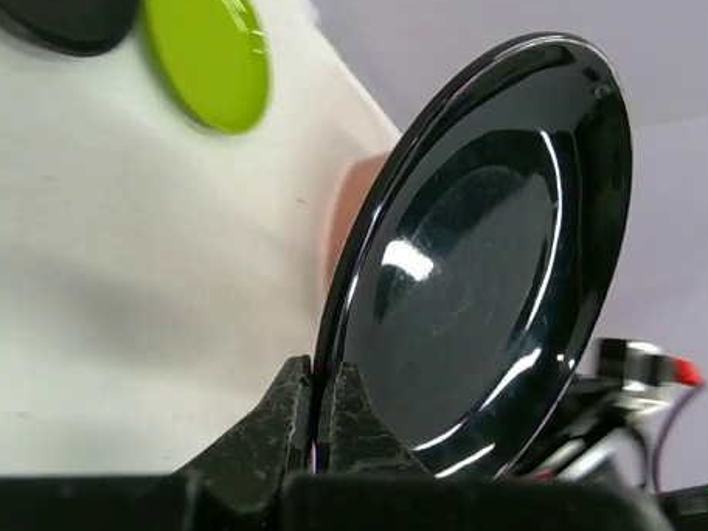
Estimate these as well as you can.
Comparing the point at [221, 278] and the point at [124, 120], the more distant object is the point at [221, 278].
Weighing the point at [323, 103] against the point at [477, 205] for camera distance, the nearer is the point at [477, 205].
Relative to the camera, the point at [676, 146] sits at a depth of 0.92m.
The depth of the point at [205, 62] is 0.50m.
